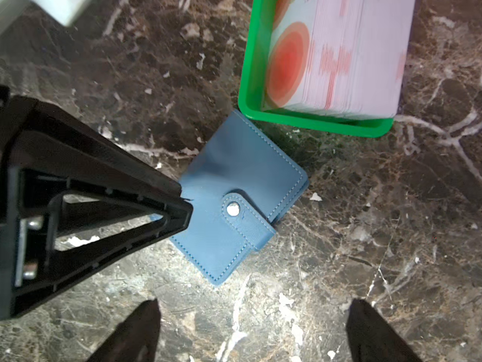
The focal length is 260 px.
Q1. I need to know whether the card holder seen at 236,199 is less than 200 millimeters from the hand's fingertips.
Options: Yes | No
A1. Yes

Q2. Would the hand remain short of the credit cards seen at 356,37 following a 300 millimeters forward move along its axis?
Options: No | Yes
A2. No

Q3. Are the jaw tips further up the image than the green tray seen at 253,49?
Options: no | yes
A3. no

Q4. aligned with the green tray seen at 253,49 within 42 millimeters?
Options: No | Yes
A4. No

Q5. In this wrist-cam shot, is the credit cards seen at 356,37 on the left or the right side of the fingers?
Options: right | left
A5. right

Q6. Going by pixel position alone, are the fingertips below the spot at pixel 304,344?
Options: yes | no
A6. no

